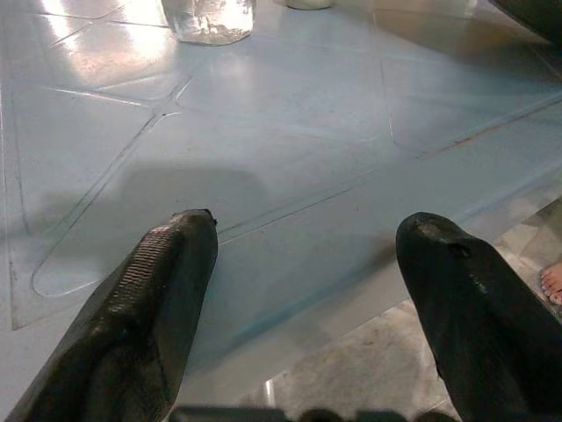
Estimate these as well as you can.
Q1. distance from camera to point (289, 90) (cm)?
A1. 19 centimeters.

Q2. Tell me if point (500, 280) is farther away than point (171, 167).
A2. No.

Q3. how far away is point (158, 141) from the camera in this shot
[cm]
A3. 15 centimeters.

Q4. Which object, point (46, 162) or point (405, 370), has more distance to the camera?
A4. Point (405, 370).

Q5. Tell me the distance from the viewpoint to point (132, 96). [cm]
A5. 18 centimeters.

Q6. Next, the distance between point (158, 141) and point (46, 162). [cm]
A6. 4 centimeters.

